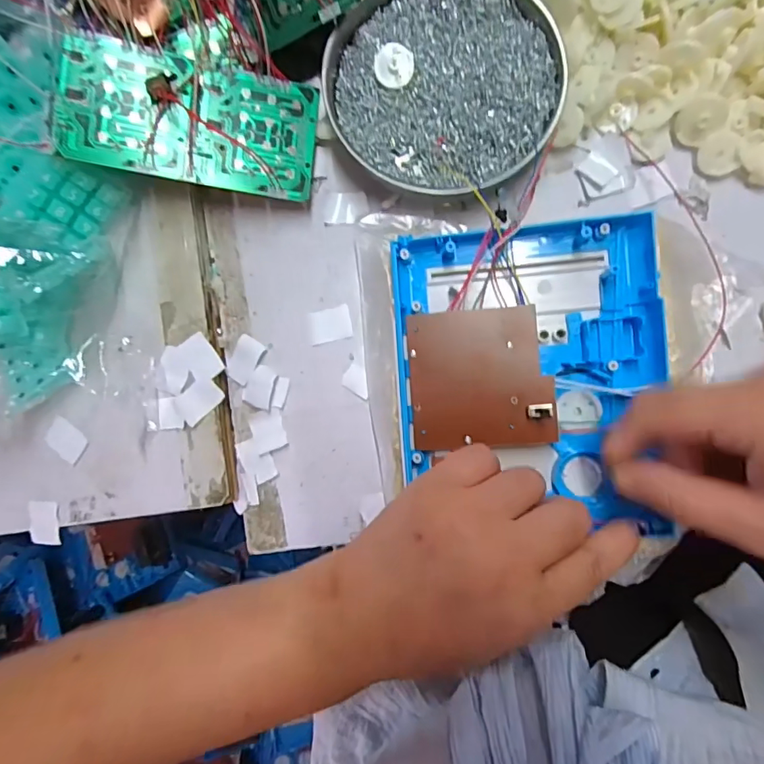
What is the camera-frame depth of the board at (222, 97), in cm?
29.0
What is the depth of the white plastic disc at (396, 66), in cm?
29.8
